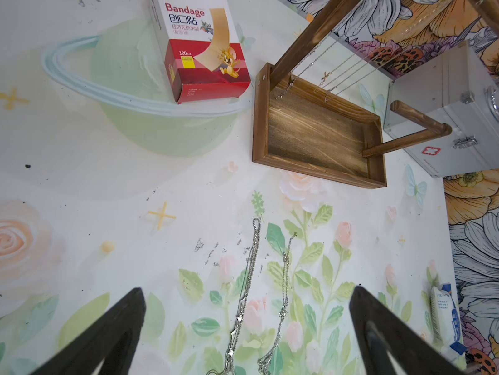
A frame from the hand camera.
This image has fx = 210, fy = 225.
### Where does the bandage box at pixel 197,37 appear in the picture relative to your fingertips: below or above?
above

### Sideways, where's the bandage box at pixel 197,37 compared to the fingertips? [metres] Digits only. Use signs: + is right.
-0.069

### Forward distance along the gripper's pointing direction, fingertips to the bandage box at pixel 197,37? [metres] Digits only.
0.266

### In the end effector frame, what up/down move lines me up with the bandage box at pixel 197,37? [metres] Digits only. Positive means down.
-0.122

